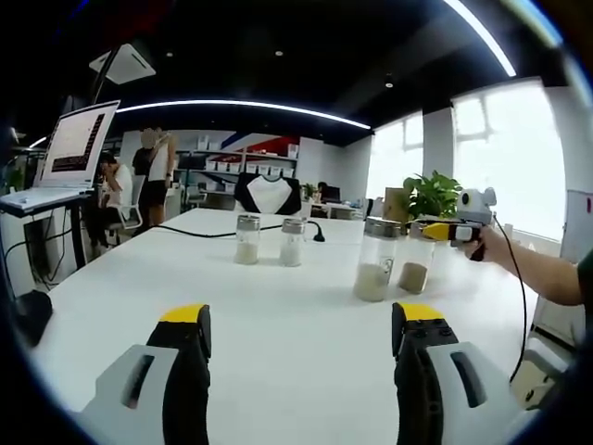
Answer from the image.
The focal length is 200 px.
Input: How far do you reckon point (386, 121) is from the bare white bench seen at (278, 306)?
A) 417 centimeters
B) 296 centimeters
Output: A)
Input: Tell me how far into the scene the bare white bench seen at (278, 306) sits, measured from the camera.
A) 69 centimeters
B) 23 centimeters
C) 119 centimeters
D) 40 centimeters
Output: B)
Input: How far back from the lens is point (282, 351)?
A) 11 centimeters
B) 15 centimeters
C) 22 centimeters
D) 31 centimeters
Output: B)
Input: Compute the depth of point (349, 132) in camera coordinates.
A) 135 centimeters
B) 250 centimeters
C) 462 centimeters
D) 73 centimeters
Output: C)
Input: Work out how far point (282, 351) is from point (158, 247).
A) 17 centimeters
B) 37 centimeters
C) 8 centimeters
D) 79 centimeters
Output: B)
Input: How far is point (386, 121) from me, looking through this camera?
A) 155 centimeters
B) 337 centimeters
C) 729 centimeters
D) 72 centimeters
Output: B)
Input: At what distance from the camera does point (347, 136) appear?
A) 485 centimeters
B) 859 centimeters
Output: A)
